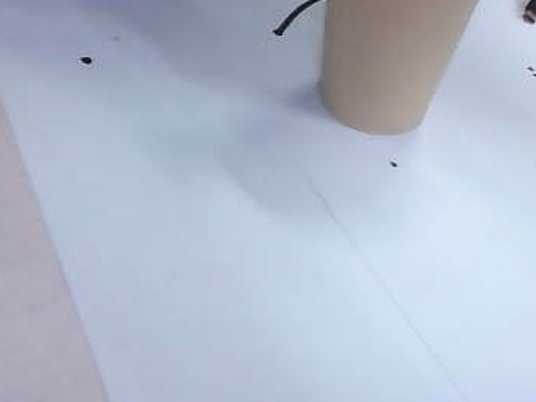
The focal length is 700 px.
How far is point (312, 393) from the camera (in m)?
0.218
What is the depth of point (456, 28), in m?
0.290
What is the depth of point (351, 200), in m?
0.286
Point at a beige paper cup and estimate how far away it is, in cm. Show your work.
Location: (402, 2)
Edges: (328, 6), (471, 12)
Span in pixels = √((471 - 328)² + (12 - 6)²) = 143 px
Actual span ≈ 5.9 cm
Distance = focal length · actual span / span in pixels = 700 · 5.9 / 143 = 28.9 cm
